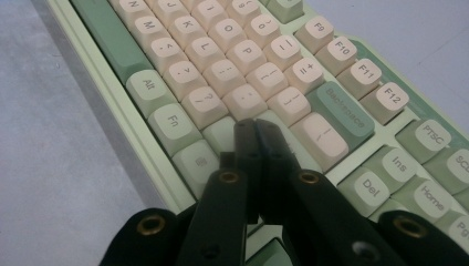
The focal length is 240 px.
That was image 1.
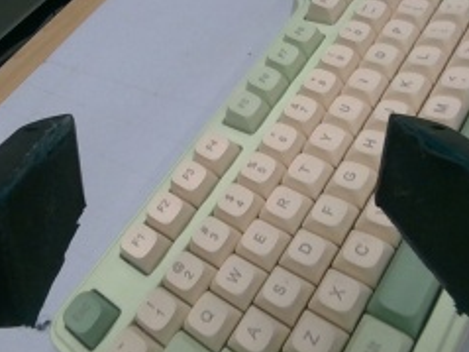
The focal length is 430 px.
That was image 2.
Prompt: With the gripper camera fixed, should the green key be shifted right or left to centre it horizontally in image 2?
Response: right

